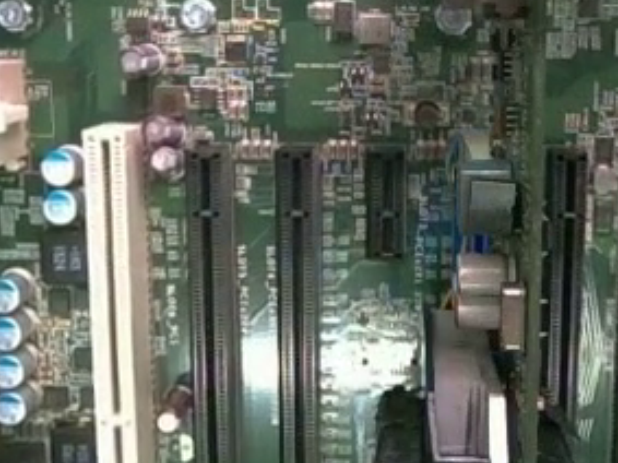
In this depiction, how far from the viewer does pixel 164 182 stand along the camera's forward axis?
0.20 metres

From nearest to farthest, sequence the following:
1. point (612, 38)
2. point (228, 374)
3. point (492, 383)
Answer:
point (492, 383), point (612, 38), point (228, 374)

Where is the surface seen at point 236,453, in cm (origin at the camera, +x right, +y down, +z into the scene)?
(-1.7, 5.3, 21.6)

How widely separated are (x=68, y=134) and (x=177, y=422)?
0.234ft

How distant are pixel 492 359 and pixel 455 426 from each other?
0.052 feet

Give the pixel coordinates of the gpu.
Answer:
[461,446]

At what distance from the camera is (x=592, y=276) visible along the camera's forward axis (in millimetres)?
198

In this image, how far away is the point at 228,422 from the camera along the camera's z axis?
0.704 ft

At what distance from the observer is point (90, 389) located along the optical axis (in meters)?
0.22

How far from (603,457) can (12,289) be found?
0.14 m

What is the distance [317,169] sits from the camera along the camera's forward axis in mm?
198

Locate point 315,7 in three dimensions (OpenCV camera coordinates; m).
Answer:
(0.002, -0.051, 0.192)

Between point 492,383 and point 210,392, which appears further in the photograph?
point 210,392

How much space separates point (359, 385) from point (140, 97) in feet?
0.28

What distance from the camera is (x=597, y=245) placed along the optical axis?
19.7cm

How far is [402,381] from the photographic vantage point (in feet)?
0.68

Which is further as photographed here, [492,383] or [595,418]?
[595,418]

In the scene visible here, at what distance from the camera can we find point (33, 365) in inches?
8.47
